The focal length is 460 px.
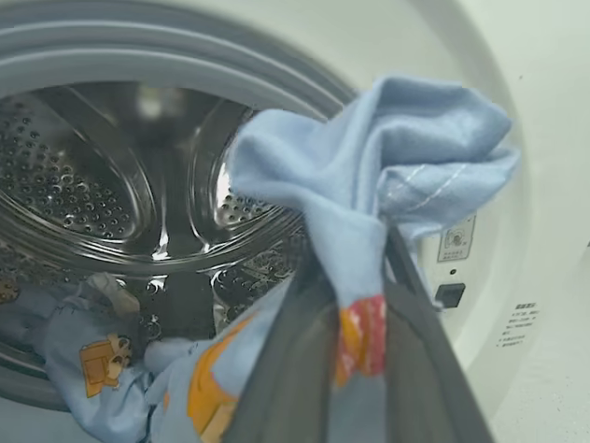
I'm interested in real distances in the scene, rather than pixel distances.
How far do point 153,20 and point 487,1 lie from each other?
0.141 m

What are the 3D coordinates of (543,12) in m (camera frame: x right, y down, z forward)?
(0.116, -0.098, 0.192)

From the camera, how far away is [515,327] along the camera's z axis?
0.338 m

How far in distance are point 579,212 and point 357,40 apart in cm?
19.7

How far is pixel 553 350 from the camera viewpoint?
100.2 cm

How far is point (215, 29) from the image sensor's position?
0.188 meters

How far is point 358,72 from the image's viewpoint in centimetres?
20.8

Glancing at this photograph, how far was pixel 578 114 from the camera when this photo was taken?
0.232 metres

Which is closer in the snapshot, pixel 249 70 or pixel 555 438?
pixel 249 70

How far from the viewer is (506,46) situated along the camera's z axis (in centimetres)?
19.9

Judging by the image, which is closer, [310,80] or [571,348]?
[310,80]

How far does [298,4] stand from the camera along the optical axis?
0.608 ft

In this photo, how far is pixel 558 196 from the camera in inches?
10.56

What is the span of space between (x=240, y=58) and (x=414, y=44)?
3.10 inches

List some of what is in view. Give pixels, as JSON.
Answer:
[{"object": "clothes", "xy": [383, 158]}]

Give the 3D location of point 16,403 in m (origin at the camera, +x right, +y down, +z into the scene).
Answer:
(-0.210, 0.137, 0.395)

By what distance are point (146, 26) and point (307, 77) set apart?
2.69 inches
